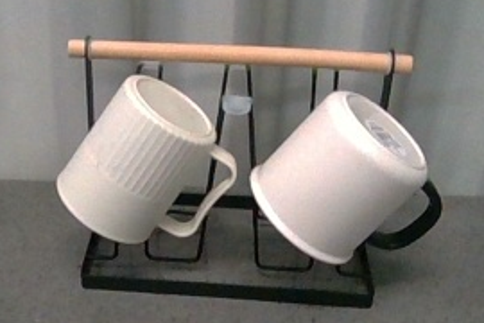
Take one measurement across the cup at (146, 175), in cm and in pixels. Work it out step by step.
True size ≈ 11.3 cm
Opposite edges: (104, 235), (196, 107)
Size in pixels = sqrt((196 - 104)^2 + (235 - 107)^2) = 158 px
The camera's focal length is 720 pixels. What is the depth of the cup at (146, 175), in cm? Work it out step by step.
Distance from the camera = focal length * true size / size in pixels = 720 * 11.3 / 158 = 51.5 cm
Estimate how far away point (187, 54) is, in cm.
52.8
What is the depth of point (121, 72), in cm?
56.6
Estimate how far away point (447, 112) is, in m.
0.671
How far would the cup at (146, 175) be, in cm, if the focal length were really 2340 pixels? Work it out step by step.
Distance from the camera = focal length * true size / size in pixels = 2340 * 11.3 / 158 = 167.4 cm
